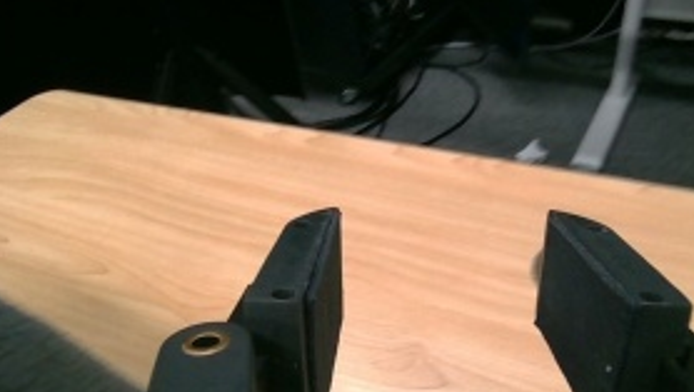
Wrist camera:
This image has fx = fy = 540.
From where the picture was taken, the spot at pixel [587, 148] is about 1.305 meters away.
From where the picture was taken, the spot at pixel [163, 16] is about 1.347 meters away.
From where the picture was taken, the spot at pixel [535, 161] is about 1.325 meters away.
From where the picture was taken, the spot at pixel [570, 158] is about 1.343 meters away.
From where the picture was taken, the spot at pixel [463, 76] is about 1.758 meters away.
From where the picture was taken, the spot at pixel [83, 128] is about 0.513 meters away.
